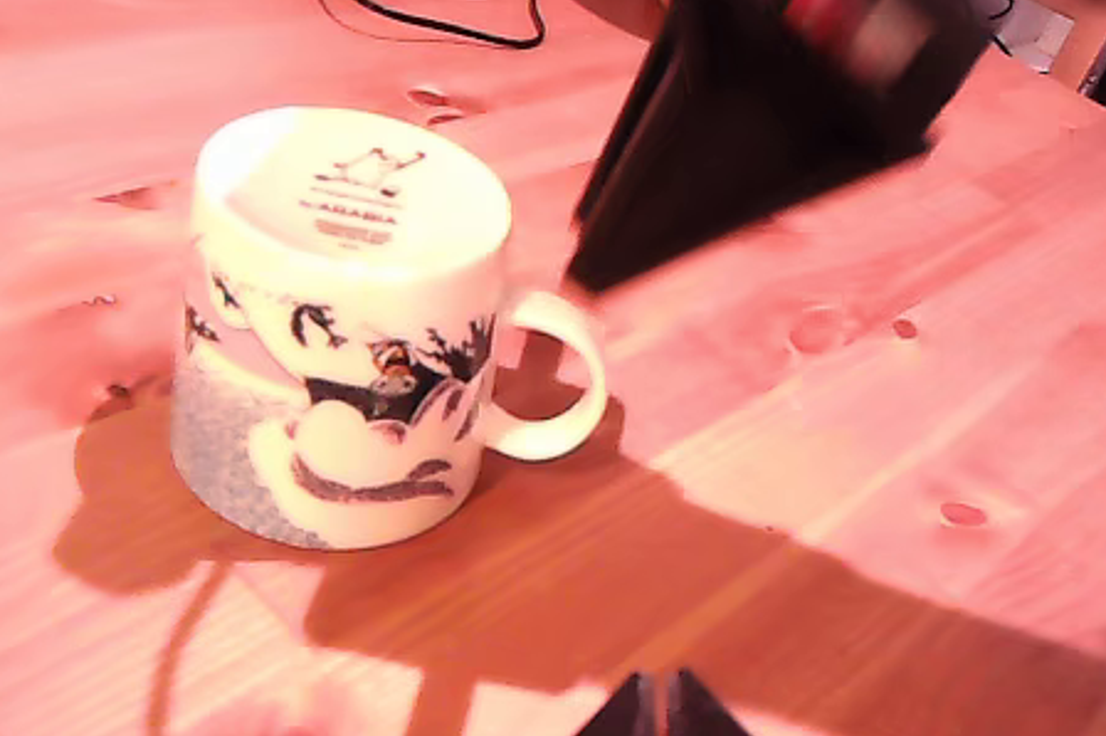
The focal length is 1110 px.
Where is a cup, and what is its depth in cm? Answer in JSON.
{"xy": [349, 300], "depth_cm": 24.3}
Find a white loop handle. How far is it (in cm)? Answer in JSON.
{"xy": [541, 312], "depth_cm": 29.0}
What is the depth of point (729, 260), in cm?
45.4
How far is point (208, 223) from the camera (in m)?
0.243
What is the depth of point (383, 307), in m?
0.247
